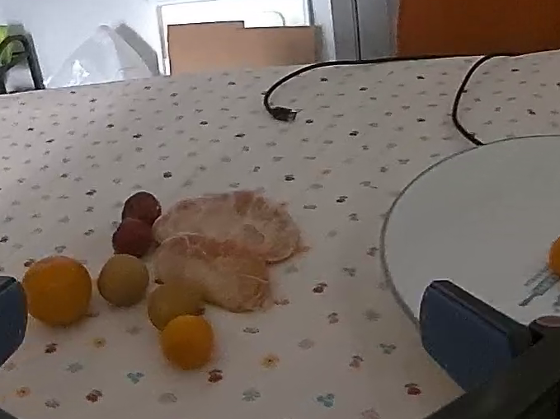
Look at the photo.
Query: Estimate the smaller orange fruit seen at (186, 341)'s real width, not how big it looks in the image.
Result: 2.5 cm
Query: Depth-wise, which is further back, the smaller orange fruit seen at (186, 341) or the white plate?
1. the smaller orange fruit
2. the white plate
Result: 2
